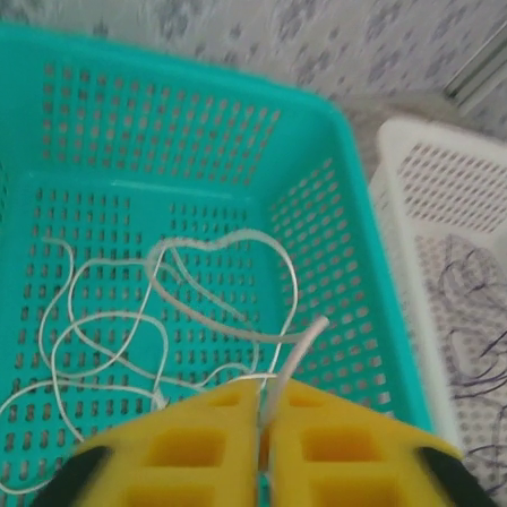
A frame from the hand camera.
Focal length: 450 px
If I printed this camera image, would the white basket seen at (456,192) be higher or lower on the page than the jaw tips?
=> higher
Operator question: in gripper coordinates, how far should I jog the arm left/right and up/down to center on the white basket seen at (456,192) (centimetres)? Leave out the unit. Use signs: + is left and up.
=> (-19.3, -7.9)
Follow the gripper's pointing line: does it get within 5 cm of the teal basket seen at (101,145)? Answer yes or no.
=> no
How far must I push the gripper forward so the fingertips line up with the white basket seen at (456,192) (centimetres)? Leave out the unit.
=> 34.8
